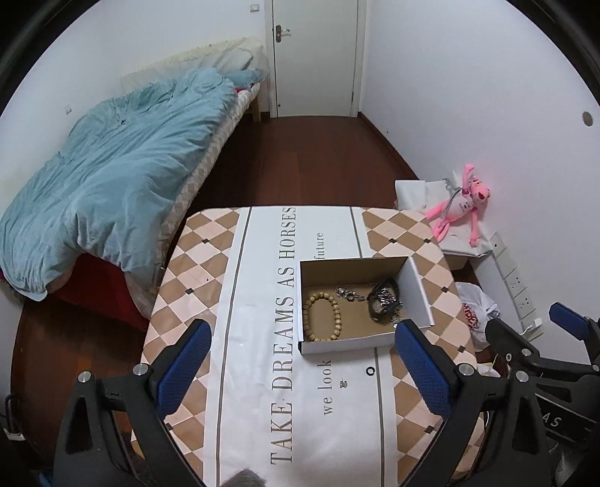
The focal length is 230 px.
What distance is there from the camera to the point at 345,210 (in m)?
0.506

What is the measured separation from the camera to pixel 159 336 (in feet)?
1.051

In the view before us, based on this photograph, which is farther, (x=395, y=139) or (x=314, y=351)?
(x=395, y=139)

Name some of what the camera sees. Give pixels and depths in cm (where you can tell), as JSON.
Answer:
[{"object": "wooden bead bracelet", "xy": [322, 318]}, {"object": "open box", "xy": [357, 343], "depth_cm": 28.1}, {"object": "small dark ring", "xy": [370, 371]}, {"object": "black watch", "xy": [381, 299], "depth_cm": 36.1}, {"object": "tiny charm", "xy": [343, 383], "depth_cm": 28.7}, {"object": "silver chain", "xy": [349, 293]}]

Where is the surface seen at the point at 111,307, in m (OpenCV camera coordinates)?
(-0.567, 0.157, 0.499)

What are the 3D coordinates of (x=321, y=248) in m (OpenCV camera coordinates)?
(0.038, -0.011, 0.438)

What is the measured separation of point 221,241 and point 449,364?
0.446 m

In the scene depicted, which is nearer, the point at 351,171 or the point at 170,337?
the point at 170,337

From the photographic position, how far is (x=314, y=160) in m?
1.508

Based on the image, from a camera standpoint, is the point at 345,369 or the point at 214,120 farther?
the point at 214,120

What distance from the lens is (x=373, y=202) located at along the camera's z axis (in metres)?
1.232

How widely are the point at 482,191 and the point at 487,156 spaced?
0.163 meters

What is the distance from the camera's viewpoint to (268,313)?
0.356m

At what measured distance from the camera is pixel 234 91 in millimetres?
1098

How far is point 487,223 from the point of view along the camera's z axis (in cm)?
71.4

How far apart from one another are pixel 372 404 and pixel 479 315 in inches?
23.61

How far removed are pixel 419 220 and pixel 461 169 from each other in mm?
658

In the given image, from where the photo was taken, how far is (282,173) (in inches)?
55.07
